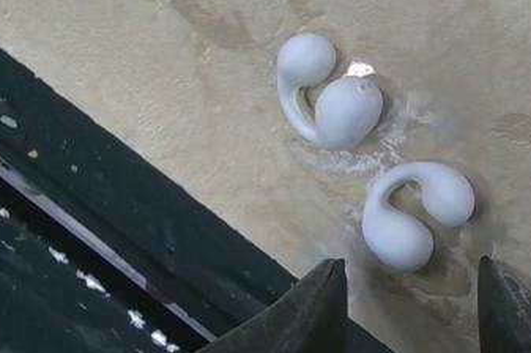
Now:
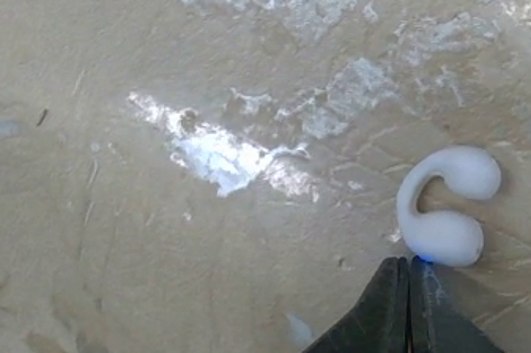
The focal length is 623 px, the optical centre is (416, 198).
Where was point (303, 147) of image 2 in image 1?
out of view
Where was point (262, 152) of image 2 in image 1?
out of view
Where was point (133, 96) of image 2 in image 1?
out of view
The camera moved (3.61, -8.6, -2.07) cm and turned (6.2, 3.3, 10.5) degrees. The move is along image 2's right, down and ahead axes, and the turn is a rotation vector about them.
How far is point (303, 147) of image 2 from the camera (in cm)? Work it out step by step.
Match in image 1: out of view, so can't triangulate
Estimated depth ≈ 15.2 cm
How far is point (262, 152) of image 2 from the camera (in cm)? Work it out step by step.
Match in image 1: out of view, so can't triangulate
Estimated depth ≈ 15.4 cm
